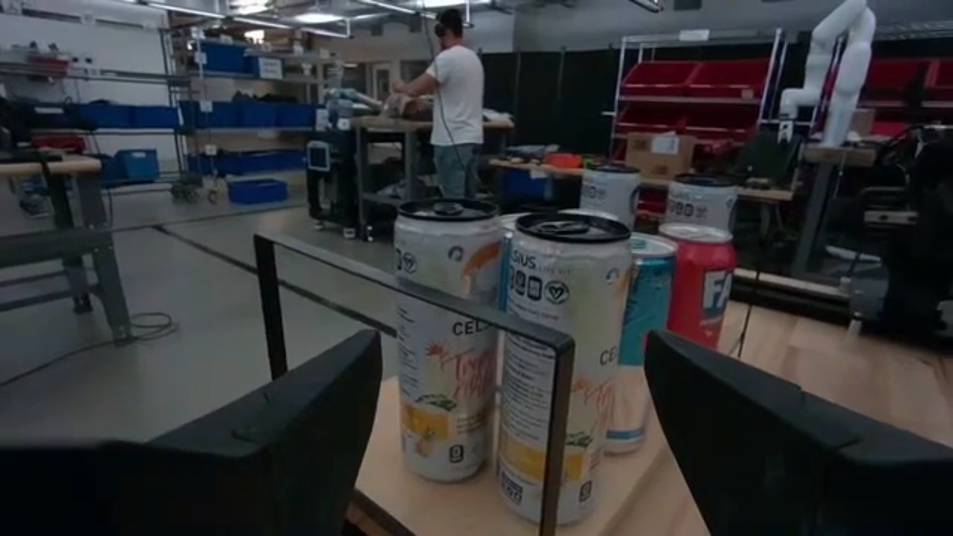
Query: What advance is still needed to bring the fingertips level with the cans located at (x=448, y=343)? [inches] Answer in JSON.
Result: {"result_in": 4.7}
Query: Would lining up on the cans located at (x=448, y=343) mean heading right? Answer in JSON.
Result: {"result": false}
